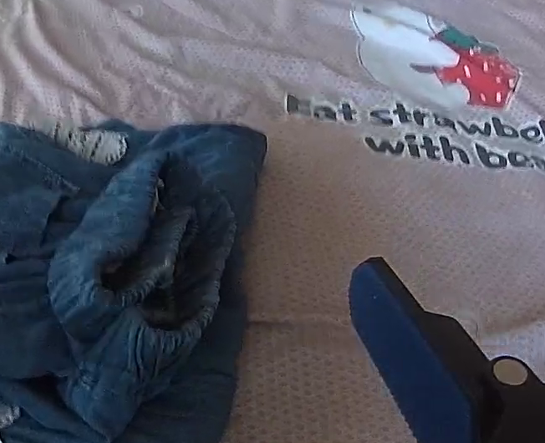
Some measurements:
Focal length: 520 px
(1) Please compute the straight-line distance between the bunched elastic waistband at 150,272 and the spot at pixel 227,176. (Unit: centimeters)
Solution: Roughly 8.4cm.
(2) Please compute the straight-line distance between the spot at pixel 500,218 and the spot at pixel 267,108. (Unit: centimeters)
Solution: Roughly 17.8cm.
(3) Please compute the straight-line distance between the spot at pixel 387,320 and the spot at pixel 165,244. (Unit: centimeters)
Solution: Roughly 13.2cm.
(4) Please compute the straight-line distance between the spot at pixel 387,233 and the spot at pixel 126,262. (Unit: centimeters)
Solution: Roughly 15.0cm.
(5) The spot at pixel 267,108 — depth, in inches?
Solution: It's roughly 14.1in from the lens.
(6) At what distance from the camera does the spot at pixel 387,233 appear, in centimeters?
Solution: Looks like 28.5cm.
